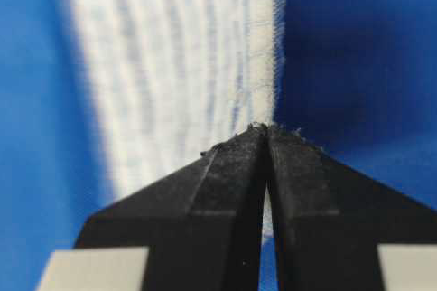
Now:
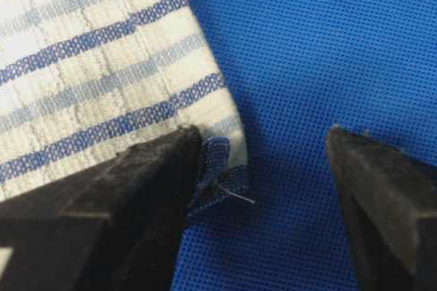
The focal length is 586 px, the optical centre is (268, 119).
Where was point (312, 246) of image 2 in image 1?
out of view
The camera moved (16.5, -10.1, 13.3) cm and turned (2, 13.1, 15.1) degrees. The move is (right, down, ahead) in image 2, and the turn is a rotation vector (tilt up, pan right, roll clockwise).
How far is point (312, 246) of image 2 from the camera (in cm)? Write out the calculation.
In image 1: out of view, so can't triangulate
Depth by eye ≈ 16.0 cm
